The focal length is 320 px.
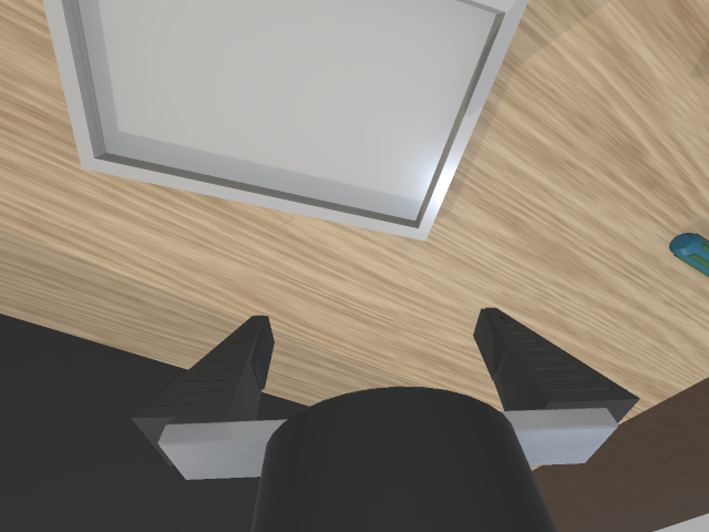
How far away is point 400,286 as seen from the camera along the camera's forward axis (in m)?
0.233

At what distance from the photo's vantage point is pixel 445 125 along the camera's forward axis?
0.168m

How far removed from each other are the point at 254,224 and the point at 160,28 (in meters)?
0.102

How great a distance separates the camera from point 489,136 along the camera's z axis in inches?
6.88

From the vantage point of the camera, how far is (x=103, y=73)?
5.97 inches

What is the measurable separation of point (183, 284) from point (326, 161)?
0.137 meters

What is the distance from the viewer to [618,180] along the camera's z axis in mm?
190

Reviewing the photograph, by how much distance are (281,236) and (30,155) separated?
0.460 ft

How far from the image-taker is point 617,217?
20.5cm

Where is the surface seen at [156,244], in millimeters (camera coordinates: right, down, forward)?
(-128, -14, 208)

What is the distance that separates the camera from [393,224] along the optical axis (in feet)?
0.620

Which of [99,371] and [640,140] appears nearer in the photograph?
[640,140]

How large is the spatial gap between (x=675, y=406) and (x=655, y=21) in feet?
8.546

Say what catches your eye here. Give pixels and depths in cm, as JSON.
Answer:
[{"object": "tray", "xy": [284, 98], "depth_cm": 15.9}]

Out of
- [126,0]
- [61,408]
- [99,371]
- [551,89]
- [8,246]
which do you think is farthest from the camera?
[99,371]

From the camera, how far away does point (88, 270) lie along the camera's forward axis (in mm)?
219

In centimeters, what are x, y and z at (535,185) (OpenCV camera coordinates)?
(10.8, -4.8, 19.1)

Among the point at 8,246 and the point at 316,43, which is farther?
the point at 8,246
